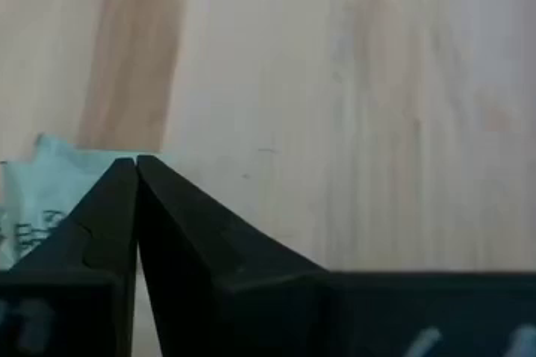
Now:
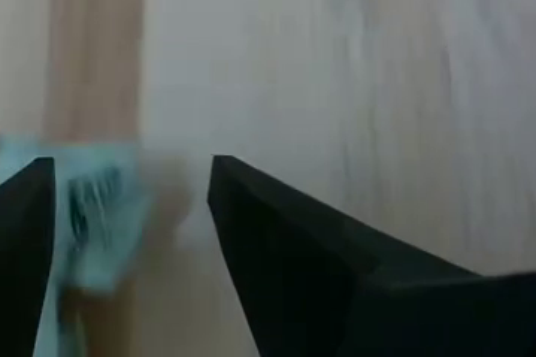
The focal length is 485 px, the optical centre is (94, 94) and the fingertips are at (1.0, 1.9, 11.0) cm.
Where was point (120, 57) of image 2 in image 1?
[152, 83]
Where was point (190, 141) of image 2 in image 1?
[204, 158]
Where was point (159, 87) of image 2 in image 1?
[183, 111]
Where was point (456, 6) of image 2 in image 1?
[430, 87]
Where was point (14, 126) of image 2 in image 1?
[52, 128]
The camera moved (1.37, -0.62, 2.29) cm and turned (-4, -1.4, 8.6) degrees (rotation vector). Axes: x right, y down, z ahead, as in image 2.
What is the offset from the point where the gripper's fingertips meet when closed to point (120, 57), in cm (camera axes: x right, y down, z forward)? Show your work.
Match in image 1: (152, 83)
Lens distortion: small
Without the rotation = (152, 83) rotated by (4, 1.4, -8.6) degrees = (159, 40)
Shift in x = 159 - 120 = 39 px
Pixels from centre = 159 - 94 = 65 px
Depth = (focal length * move right - pixels from centre * move ahead) / shift = (485 * 1.37 - 65 * 2.29) / 39 = (664.45 - 148.85) / 39 = 515.6 / 39 = 13.2 cm
Right of the camera = (x - centre x) * depth / focal length = (120 - 94) * 13.2 / 485 = 0.7 cm
Down from the camera = (y - centre y) * depth / focal length = (57 - 94) * 13.2 / 485 = -1.0 cm
Offset = (right, down, depth) - fingertips = (0.7, -1.0, 13.2) - (1.0, 1.9, 11.0) = (-0.3, -2.9, 2.2) cm
Between the fingers? no
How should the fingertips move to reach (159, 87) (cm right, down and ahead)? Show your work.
Match in image 1: (183, 111)
Lens distortion: small
Without the rotation = (183, 111) rotated by (4, 1.4, -8.6) degrees = (194, 63)
Shift in x = 194 - 159 = 35 px
Pixels from centre = 194 - 94 = 100 px
Depth = (focal length * move right - pixels from centre * move ahead) / shift = (485 * 1.37 - 100 * 2.29) / 35 = (664.45 - 229) / 35 = 435.45 / 35 = 12.4 cm
Right of the camera = (x - centre x) * depth / focal length = (159 - 94) * 12.4 / 485 = 1.7 cm
Down from the camera = (y - centre y) * depth / focal length = (87 - 94) * 12.4 / 485 = -0.2 cm
Offset = (right, down, depth) - fingertips = (1.7, -0.2, 12.4) - (1.0, 1.9, 11.0) = (0.7, -2.1, 1.4) cm
Between the fingers? no
